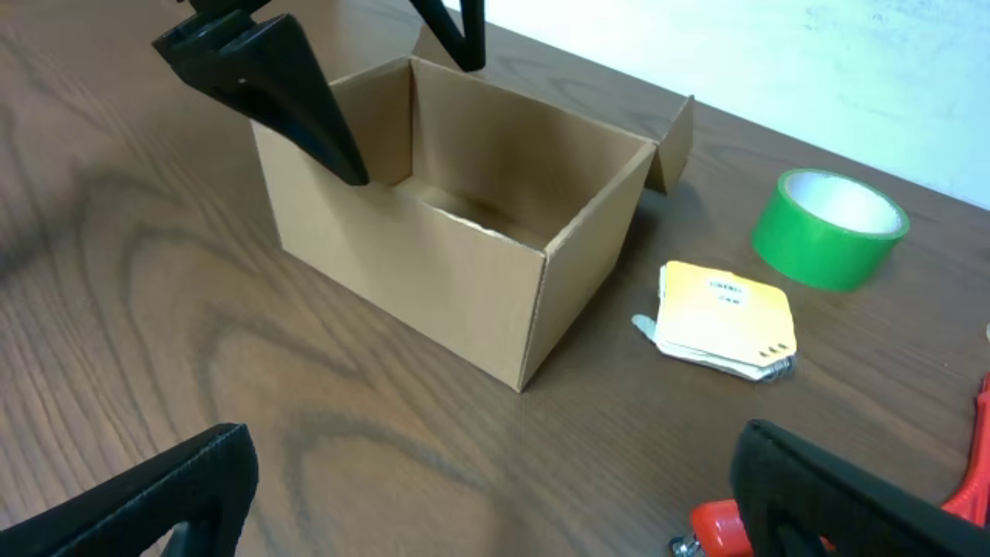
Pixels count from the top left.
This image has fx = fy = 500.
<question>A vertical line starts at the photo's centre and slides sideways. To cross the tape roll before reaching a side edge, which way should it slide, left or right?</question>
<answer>right</answer>
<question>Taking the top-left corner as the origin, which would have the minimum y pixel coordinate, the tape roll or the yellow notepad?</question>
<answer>the tape roll</answer>
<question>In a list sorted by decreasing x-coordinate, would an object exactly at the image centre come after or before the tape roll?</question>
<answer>after</answer>
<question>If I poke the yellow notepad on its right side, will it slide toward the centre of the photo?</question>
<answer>yes</answer>
